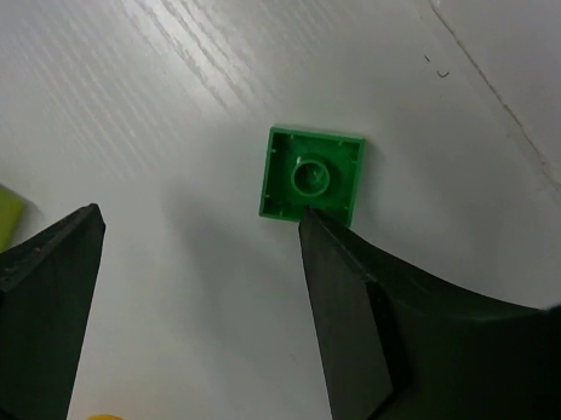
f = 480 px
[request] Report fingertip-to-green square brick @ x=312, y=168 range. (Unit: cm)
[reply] About 4.4 centimetres
